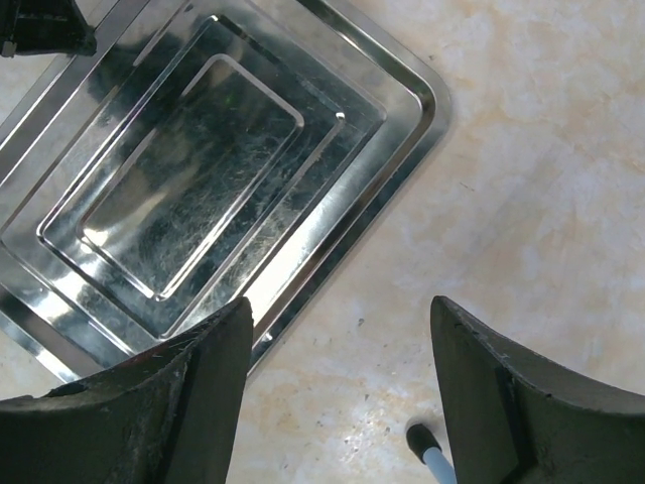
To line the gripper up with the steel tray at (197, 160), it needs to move 11.4 cm to the left.
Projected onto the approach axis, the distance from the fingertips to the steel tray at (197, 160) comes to 18.0 cm.
